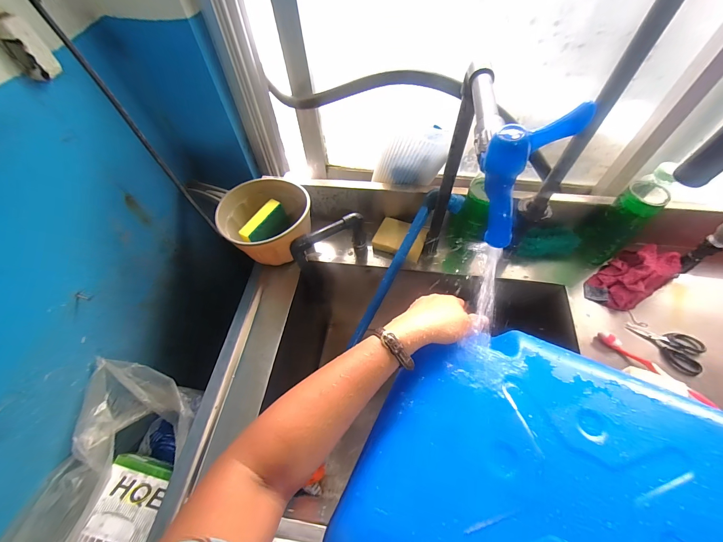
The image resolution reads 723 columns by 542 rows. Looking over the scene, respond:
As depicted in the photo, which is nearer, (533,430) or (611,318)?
(533,430)

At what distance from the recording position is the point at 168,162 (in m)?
0.596

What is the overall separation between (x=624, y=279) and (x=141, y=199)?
2.884ft

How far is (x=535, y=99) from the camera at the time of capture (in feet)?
1.841

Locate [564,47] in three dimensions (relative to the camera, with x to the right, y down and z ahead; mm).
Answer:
(324, -356, 489)

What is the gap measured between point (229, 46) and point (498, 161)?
502 mm

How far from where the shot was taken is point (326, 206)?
65.7cm

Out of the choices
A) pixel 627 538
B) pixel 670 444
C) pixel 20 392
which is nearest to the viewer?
pixel 627 538

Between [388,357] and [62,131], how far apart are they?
20.50 inches

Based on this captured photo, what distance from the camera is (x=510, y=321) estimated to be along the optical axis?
2.286 ft

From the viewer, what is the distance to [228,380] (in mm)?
520

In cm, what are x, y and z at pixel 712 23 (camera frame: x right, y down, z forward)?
(49.3, -34.7, 43.0)

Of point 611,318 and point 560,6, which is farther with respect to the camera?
point 611,318

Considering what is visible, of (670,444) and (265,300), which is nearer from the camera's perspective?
(670,444)

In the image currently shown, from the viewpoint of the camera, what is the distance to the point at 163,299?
0.635 metres

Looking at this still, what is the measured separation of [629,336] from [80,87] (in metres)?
0.927

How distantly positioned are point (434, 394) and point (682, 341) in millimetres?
499

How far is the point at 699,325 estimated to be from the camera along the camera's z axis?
1.753 ft

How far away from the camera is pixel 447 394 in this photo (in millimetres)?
336

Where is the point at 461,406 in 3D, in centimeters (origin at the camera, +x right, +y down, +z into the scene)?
(10.7, 14.4, 32.6)

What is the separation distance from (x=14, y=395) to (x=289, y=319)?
37.6 cm

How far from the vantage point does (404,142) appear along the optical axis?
0.528 metres

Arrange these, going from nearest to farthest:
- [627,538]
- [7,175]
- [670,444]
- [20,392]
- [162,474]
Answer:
[627,538]
[670,444]
[7,175]
[20,392]
[162,474]
